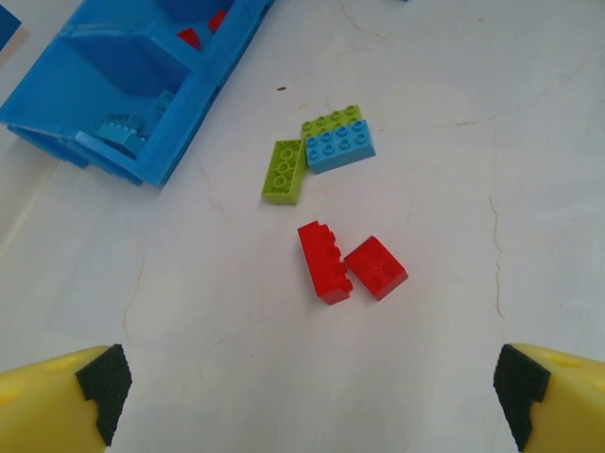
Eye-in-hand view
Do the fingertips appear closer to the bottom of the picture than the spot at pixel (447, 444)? no
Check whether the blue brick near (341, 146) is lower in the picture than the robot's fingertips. no
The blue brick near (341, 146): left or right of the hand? right
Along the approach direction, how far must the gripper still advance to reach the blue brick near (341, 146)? about 27.9 cm
